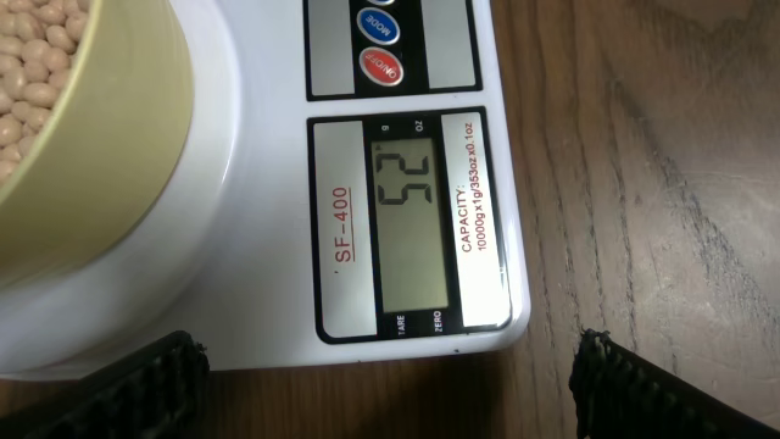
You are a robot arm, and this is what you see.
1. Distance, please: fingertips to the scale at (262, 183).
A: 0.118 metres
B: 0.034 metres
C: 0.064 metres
C
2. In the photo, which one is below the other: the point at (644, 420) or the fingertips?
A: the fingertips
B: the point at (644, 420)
B
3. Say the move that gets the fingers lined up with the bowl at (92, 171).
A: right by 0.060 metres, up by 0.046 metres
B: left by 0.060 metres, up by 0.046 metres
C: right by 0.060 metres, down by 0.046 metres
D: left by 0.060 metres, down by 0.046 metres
B
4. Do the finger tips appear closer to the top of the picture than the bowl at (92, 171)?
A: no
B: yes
A
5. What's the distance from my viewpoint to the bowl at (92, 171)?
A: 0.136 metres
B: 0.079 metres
B
